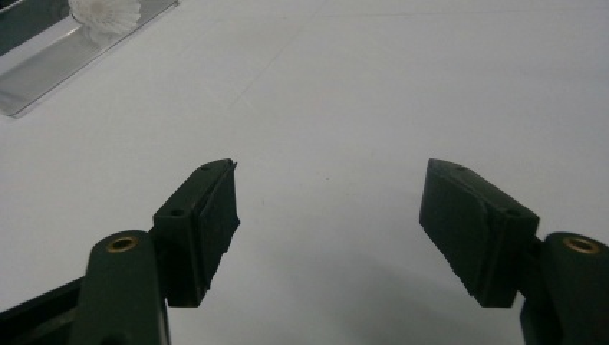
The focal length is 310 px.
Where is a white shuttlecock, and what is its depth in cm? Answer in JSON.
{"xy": [111, 16], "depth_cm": 40.6}
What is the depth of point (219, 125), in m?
0.215
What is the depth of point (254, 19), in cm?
32.5
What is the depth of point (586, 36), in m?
0.184
